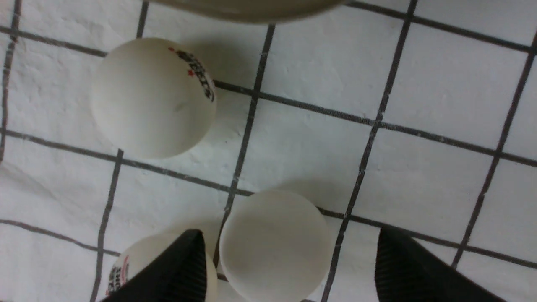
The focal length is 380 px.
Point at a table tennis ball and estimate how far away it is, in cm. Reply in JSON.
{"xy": [153, 97], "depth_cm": 11.4}
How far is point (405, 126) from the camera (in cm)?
14.7
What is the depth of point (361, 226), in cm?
15.5
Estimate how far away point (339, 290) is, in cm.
16.0
